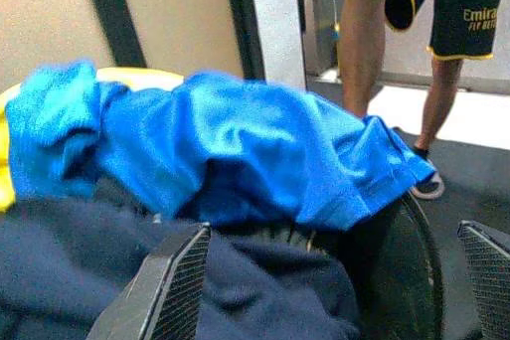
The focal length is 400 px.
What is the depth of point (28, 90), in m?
0.304
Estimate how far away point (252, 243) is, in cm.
24.0
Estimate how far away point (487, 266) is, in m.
0.094
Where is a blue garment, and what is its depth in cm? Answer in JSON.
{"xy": [223, 149], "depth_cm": 24.4}
